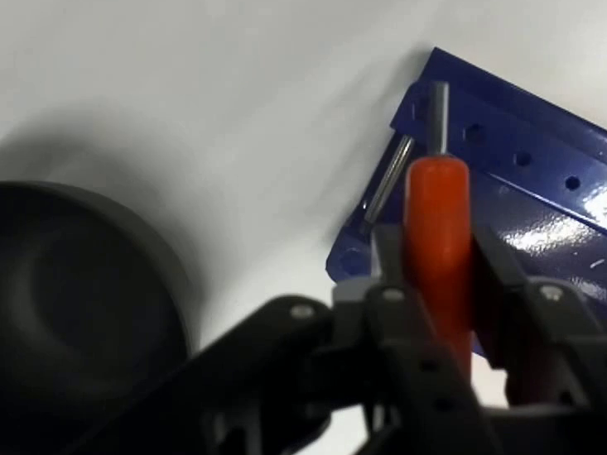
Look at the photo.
### I'd like the distance from the camera to the surface at (39, 135).
381mm

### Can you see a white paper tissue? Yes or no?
No

### How far does the orange-red stick-shaped handle lie from the point of view of this shot?
150mm

### How far apart are the surface at (464, 317) and the surface at (6, 66) in real space, point to point?
338mm

